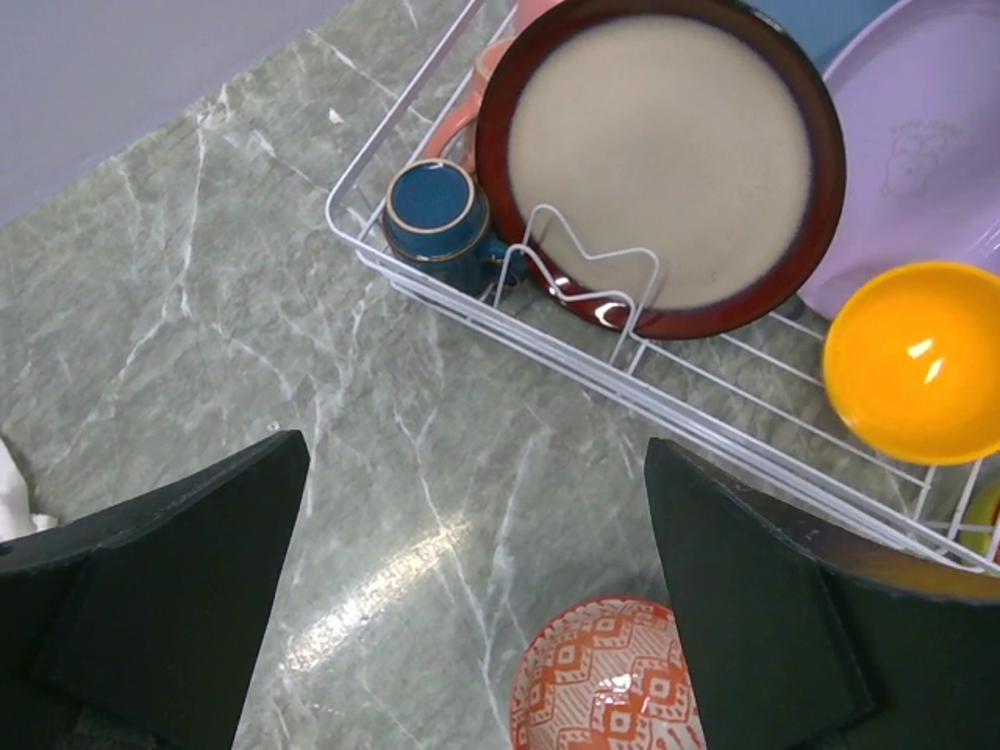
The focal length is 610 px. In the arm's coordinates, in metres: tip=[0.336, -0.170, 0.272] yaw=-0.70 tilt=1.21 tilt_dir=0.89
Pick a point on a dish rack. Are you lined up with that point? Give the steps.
Dish rack: pixel (738, 394)
Where the gripper would land if lowered vertically: (506, 535)
Offset right in the image ≈ 0.156 m
Offset up in the image ≈ 0.094 m
Image right, in the arm's axes = (cos(yaw), sin(yaw)) = (cos(-0.70), sin(-0.70)) = (0.765, -0.644)
Image up, in the arm's axes = (-sin(yaw), cos(yaw)) = (0.644, 0.765)
Move = offset right * image right + offset up * image up = 0.156 * (0.765, -0.644) + 0.094 * (0.644, 0.765) = (0.180, -0.029) m
Goal = tip + move = (0.336, -0.170) + (0.180, -0.029) = (0.516, -0.199) m
Distance to move = sqrt(0.180^2 + (-0.029)^2) = 0.182 m
Lined up (within 0.02 m)? 0.182 >= 0.02, so no
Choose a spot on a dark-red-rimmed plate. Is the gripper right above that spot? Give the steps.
Dark-red-rimmed plate: pixel (675, 125)
Where the gripper would land if lowered vertically: (506, 535)
Offset right in the image ≈ 0.089 m
Offset up in the image ≈ 0.194 m
Image right, in the arm's axes = (cos(yaw), sin(yaw)) = (cos(-0.70), sin(-0.70)) = (0.765, -0.644)
Image up, in the arm's axes = (-sin(yaw), cos(yaw)) = (0.644, 0.765)
Move = offset right * image right + offset up * image up = 0.089 * (0.765, -0.644) + 0.194 * (0.644, 0.765) = (0.193, 0.091) m
Goal = tip + move = (0.336, -0.170) + (0.193, 0.091) = (0.529, -0.079) m
Distance to move = sqrt(0.193^2 + 0.091^2) = 0.213 m
Lined up (within 0.02 m)? 0.213 >= 0.02, so no
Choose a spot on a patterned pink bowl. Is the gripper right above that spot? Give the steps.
Patterned pink bowl: pixel (602, 680)
Where the gripper would land if lowered vertically: (506, 535)
Offset right in the image ≈ 0.058 m
Offset up in the image ≈ -0.084 m
Image right, in the arm's axes = (cos(yaw), sin(yaw)) = (cos(-0.70), sin(-0.70)) = (0.765, -0.644)
Image up, in the arm's axes = (-sin(yaw), cos(yaw)) = (0.644, 0.765)
Move = offset right * image right + offset up * image up = 0.058 * (0.765, -0.644) + (-0.084) * (0.644, 0.765) = (-0.010, -0.102) m
Goal = tip + move = (0.336, -0.170) + (-0.010, -0.102) = (0.326, -0.272) m
Distance to move = sqrt((-0.010)^2 + (-0.102)^2) = 0.102 m
Lined up (within 0.02 m)? 0.102 >= 0.02, so no
